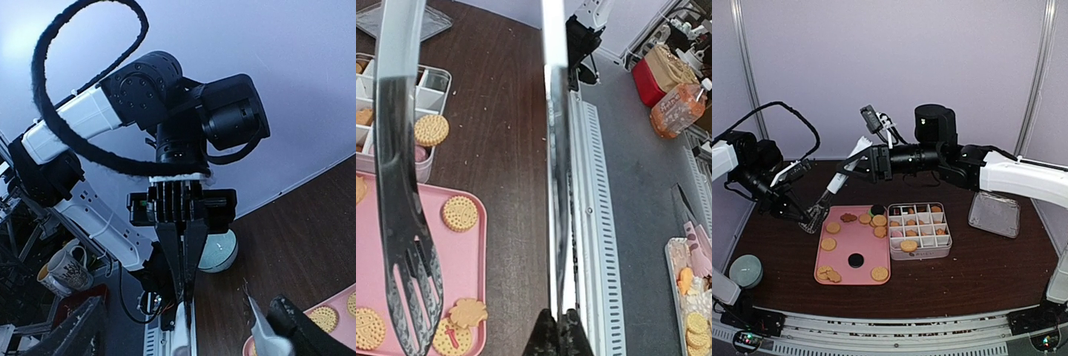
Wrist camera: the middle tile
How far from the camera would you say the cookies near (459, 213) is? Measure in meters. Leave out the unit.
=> 0.344
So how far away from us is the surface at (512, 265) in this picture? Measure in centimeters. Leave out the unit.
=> 35.3
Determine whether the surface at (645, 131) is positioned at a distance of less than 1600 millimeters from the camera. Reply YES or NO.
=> YES
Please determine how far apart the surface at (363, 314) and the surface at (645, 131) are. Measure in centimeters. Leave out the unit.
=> 69.0
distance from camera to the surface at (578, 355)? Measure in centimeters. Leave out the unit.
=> 6.2
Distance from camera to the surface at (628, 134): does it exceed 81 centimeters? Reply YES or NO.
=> NO
